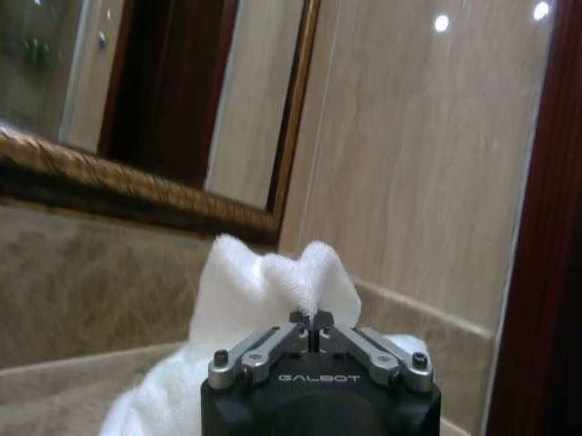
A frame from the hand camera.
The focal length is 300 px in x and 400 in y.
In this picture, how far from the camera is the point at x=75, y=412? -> Close to 258 mm.
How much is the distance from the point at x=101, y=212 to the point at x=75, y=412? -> Somewhere around 149 mm.
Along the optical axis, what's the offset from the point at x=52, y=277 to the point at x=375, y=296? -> That's about 219 mm.
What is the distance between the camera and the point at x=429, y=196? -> 497 mm.
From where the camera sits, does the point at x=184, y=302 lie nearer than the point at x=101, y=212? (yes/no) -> no
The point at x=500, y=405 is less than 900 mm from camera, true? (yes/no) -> yes
